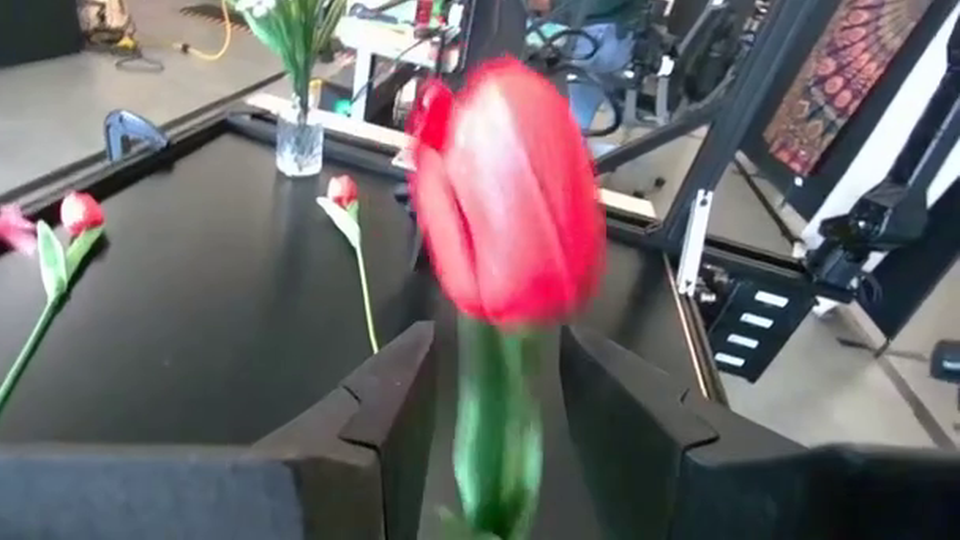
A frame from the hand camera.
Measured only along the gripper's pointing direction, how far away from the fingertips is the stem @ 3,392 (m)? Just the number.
0.217
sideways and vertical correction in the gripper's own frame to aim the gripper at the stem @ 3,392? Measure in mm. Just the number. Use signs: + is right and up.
(-343, -162)
